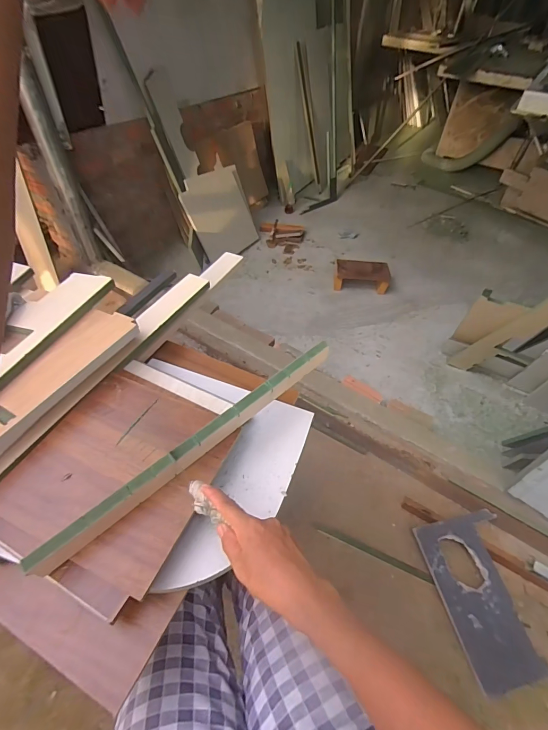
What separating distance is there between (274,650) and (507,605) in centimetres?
78.8

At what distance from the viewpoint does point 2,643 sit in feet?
2.838

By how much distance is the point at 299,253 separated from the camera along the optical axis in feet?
7.801

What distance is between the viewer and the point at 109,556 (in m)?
0.413

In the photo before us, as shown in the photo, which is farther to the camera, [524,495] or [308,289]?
[308,289]

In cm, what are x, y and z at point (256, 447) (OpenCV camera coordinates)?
(-2.6, 12.4, 53.7)

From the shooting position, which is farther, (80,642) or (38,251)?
(38,251)

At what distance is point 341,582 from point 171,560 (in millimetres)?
736

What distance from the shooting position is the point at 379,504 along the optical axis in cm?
109.7

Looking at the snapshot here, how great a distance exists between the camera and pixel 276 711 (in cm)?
40.5

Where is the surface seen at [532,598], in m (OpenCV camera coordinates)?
(0.701, 0.632, 0.957)

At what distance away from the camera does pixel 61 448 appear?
494mm

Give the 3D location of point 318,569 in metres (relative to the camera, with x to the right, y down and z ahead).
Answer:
(0.126, 0.580, 1.004)

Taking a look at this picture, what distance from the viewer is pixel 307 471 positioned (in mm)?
1139

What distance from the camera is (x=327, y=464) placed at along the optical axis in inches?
45.82

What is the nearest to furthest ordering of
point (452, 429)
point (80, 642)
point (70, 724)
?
point (80, 642) → point (70, 724) → point (452, 429)

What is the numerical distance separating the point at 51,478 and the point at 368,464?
0.946m

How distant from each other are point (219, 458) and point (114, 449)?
145 mm

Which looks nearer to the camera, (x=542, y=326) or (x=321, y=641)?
(x=321, y=641)

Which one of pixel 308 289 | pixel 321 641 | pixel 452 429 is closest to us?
pixel 321 641

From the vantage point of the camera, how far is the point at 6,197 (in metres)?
0.115

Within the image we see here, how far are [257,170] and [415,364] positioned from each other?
1.856 m

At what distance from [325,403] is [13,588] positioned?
1044mm
